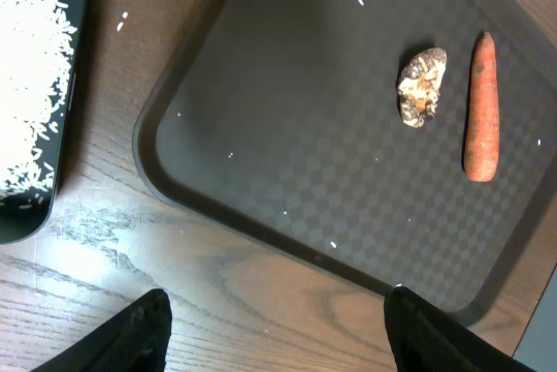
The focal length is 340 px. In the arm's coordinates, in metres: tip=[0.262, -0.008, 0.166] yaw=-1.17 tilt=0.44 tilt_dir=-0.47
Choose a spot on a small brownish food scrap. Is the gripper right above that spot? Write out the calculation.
Small brownish food scrap: at (422, 75)
Spot straight below the gripper: (199, 191)
Error right in the image ≈ 0.179 m
Error up in the image ≈ 0.094 m
Image right, in the arm's axes = (cos(yaw), sin(yaw)) = (cos(-1.17), sin(-1.17)) = (0.390, -0.921)
Image up, in the arm's axes = (-sin(yaw), cos(yaw)) = (0.921, 0.390)
Move = error right × image right + error up × image up = 0.179 × (0.390, -0.921) + 0.094 × (0.921, 0.390) = (0.156, -0.128) m
Goal = tip + move = (0.262, -0.008) + (0.156, -0.128) = (0.418, -0.136) m
Length of the move = √(0.156² + (-0.128)²) = 0.202 m
Lined up (within 0.02 m)? 0.202 ≥ 0.02, so no
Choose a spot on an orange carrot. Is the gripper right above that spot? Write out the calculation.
Orange carrot: at (481, 150)
Spot straight below the gripper: (199, 191)
Error right in the image ≈ 0.257 m
Error up in the image ≈ 0.031 m
Image right, in the arm's axes = (cos(yaw), sin(yaw)) = (cos(-1.17), sin(-1.17)) = (0.390, -0.921)
Image up, in the arm's axes = (-sin(yaw), cos(yaw)) = (0.921, 0.390)
Move = error right × image right + error up × image up = 0.257 × (0.390, -0.921) + 0.031 × (0.921, 0.390) = (0.129, -0.225) m
Goal = tip + move = (0.262, -0.008) + (0.129, -0.225) = (0.391, -0.233) m
Length of the move = √(0.129² + (-0.225)²) = 0.259 m
Lined up (within 0.02 m)? 0.259 ≥ 0.02, so no
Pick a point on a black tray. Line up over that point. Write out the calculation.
Black tray: at (277, 148)
Spot straight below the gripper: (199, 191)
Error right in the image ≈ 0.062 m
Error up in the image ≈ 0.033 m
Image right, in the arm's axes = (cos(yaw), sin(yaw)) = (cos(-1.17), sin(-1.17)) = (0.390, -0.921)
Image up, in the arm's axes = (-sin(yaw), cos(yaw)) = (0.921, 0.390)
Move = error right × image right + error up × image up = 0.062 × (0.390, -0.921) + 0.033 × (0.921, 0.390) = (0.055, -0.044) m
Goal = tip + move = (0.262, -0.008) + (0.055, -0.044) = (0.317, -0.052) m
Length of the move = √(0.055² + (-0.044)²) = 0.070 m
Lined up before the move (within 0.02 m)? 0.070 ≥ 0.02, so no
